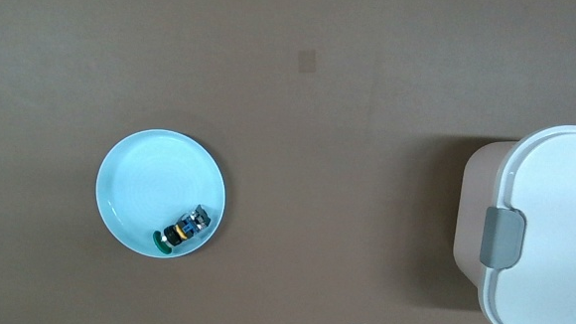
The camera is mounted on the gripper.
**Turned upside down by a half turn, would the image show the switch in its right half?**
yes

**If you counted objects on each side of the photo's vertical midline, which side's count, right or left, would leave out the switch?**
right

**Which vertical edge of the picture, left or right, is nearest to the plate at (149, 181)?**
left

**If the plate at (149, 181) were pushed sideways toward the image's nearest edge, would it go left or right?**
left

